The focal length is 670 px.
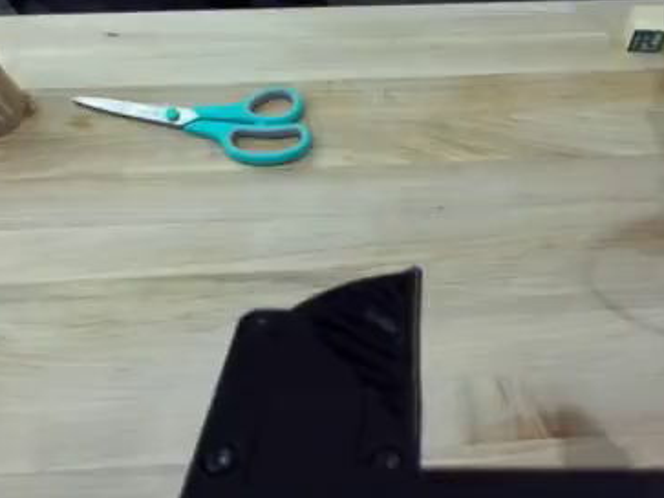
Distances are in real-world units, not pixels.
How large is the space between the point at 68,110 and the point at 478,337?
0.400 m

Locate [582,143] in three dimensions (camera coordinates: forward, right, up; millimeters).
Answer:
(546, 214, 90)

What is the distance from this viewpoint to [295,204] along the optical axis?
54.8 cm

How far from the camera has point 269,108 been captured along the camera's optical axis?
588 millimetres

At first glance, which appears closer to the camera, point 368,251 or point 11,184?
point 368,251

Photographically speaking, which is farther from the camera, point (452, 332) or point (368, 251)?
point (368, 251)

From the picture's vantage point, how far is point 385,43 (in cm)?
61.1

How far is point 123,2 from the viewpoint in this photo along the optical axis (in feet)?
3.793

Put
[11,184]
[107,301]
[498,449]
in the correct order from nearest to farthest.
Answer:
[498,449] → [107,301] → [11,184]

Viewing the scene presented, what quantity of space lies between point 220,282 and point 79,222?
5.02 inches

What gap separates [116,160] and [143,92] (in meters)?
0.071

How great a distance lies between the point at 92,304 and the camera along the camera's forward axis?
1.730 ft

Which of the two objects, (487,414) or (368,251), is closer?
(487,414)

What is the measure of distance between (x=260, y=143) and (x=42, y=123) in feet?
0.616

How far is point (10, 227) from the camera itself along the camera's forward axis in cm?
56.2

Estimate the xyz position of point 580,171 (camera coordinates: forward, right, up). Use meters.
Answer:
(0.535, 0.208, 0.065)

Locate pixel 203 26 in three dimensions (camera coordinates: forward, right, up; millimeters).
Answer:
(637, -117, 207)

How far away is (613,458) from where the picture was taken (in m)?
0.440

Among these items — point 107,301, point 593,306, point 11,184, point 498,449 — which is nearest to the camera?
point 498,449

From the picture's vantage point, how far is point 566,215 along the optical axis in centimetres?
51.9

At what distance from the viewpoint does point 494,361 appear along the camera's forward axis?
47.6cm

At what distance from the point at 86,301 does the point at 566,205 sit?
379mm

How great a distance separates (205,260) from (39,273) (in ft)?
0.408
